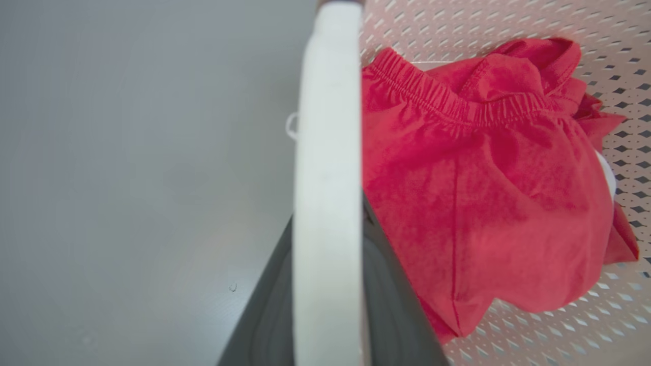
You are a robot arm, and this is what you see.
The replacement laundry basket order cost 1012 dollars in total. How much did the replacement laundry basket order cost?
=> 1012 dollars
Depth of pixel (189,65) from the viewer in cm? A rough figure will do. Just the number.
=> 18
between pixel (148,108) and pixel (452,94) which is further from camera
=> pixel (148,108)
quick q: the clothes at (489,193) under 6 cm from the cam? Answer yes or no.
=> no
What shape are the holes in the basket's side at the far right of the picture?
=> Diamond
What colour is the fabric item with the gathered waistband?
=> The fabric item is red.
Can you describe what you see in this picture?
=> A red piece of clothing with an elastic waistband lies in a pale perforated basket on a grey surface, with part of a white and dark gripper in front.
